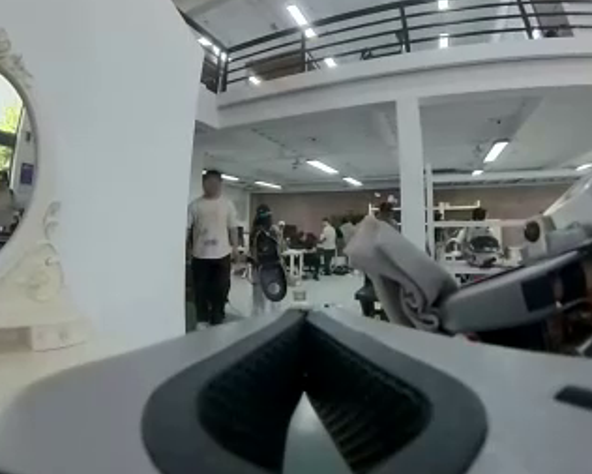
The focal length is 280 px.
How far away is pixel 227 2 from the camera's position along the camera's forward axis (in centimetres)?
406.4

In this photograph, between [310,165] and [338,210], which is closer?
[310,165]

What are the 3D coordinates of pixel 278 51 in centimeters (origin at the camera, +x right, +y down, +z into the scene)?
(-25.8, -251.6, 330.7)

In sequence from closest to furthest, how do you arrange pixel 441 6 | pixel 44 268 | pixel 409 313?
1. pixel 409 313
2. pixel 44 268
3. pixel 441 6

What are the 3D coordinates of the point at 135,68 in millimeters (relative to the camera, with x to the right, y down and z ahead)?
(-646, -638, 896)

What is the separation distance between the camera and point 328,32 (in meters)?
2.922

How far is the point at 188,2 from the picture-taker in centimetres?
391.2

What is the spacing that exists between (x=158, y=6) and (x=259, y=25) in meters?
4.925

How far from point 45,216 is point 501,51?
3.207m

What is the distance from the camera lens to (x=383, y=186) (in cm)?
568.7

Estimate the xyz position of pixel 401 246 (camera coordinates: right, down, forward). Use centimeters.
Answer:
(7.2, 0.8, 18.9)

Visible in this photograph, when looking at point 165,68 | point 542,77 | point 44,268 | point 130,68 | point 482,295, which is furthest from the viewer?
point 542,77

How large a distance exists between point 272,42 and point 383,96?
2.042 m

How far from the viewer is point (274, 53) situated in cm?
334.3

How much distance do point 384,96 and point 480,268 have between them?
6.036ft

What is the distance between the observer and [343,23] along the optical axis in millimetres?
2871

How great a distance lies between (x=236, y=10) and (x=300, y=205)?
436.8cm

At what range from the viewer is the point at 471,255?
2.326 m

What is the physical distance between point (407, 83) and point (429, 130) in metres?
1.341

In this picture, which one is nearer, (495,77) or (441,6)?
(495,77)

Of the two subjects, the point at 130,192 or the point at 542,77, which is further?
the point at 542,77

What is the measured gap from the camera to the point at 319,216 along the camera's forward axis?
6.262 m

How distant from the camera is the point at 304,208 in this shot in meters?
6.397
